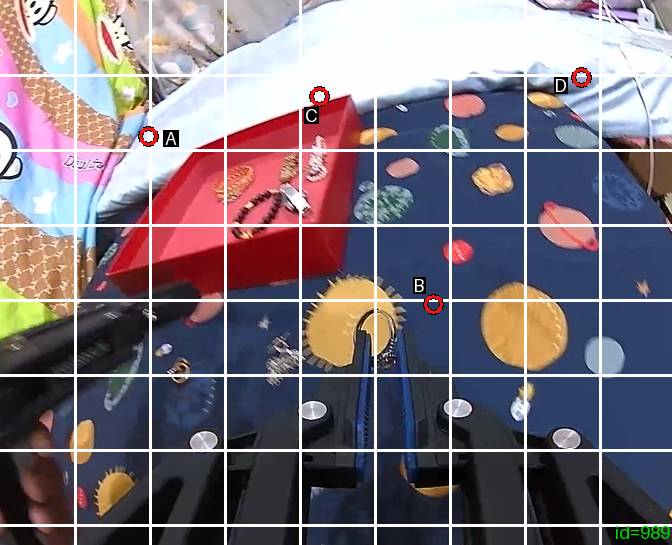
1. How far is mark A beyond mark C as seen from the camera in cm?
About 24.0 centimetres.
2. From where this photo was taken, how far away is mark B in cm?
The camera is 21.4 centimetres from mark B.
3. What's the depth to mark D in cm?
Roughly 32.8 centimetres.
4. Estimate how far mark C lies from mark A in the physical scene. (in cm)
Around 48.7 centimetres.
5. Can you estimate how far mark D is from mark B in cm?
39.5 centimetres
